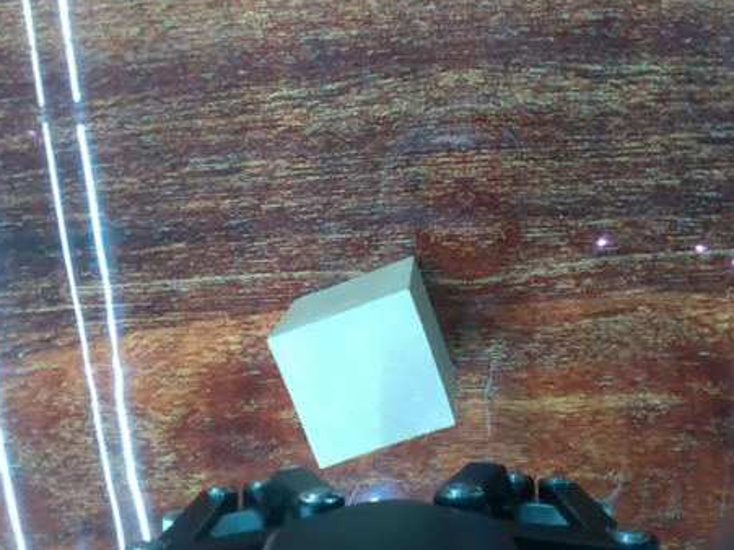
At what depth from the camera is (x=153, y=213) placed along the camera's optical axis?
0.34 meters

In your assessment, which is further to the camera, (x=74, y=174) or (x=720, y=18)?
(x=74, y=174)

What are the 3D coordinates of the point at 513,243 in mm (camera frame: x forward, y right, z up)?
(329, 66, 14)

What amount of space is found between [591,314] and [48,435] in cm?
26.9

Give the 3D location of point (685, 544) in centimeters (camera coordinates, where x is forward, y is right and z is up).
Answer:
(35.2, 15.5, -13.1)

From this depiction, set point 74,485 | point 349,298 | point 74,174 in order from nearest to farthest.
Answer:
point 349,298, point 74,174, point 74,485

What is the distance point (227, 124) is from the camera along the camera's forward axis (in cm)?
33.0

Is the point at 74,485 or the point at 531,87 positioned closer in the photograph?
the point at 531,87

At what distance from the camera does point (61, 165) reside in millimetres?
341

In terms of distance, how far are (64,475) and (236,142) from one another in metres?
0.19

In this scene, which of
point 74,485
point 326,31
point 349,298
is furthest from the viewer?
point 74,485

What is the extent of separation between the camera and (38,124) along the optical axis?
338 millimetres

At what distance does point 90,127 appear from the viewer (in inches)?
13.22

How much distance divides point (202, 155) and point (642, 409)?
23.4 cm

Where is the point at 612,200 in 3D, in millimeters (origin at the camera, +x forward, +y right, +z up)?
(321, 109, 33)

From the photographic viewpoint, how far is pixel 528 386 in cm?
34.3

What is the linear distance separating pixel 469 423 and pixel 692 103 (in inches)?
6.90

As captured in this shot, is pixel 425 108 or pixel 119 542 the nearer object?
pixel 425 108

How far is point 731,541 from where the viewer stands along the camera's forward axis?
349 millimetres

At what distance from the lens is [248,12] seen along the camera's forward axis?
0.32 meters

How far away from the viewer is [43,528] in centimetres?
38.2

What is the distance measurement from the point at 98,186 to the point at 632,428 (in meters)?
0.27

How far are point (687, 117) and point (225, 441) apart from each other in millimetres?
260
